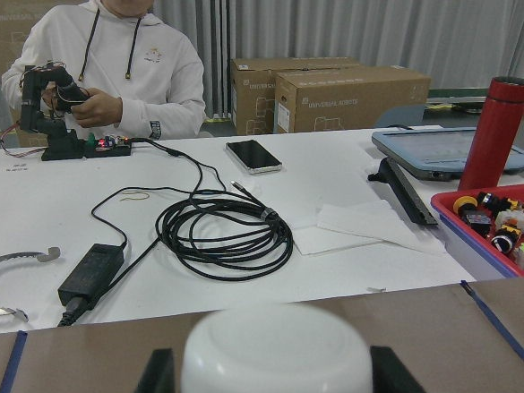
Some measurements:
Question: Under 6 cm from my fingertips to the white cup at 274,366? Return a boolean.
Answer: True

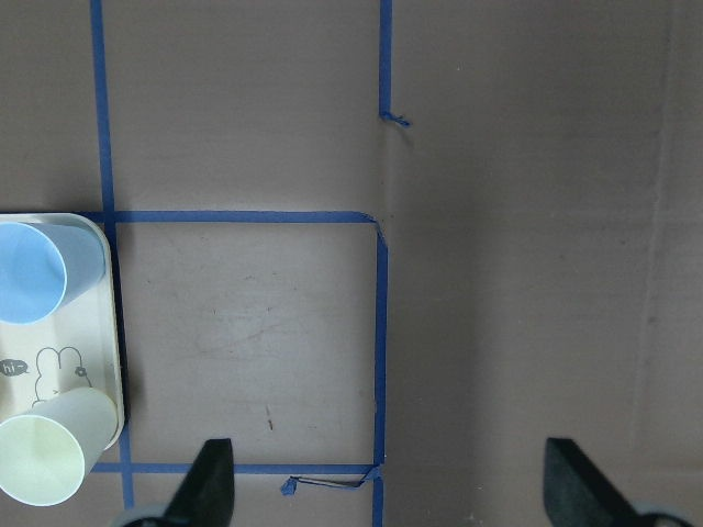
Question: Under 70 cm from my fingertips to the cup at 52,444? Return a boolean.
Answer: True

